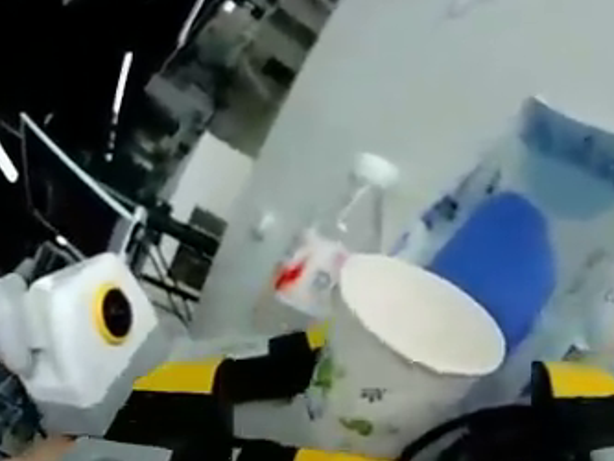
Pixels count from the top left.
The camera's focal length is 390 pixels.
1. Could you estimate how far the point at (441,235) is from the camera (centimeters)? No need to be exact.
Its depth is about 22 centimeters.
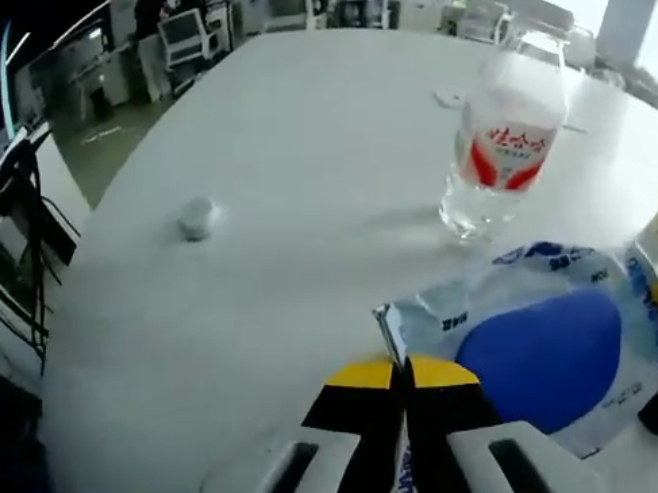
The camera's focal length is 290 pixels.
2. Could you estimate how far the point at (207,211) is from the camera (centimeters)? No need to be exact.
Its depth is about 22 centimeters.
